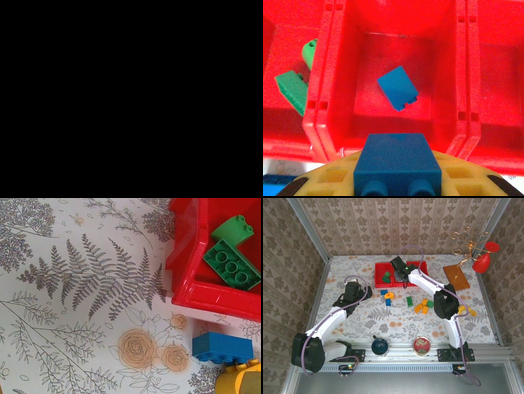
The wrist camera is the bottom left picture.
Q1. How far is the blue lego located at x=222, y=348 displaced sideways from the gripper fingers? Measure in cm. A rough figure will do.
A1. 10 centimetres to the right.

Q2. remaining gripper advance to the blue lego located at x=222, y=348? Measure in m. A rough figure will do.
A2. 0.11 metres.

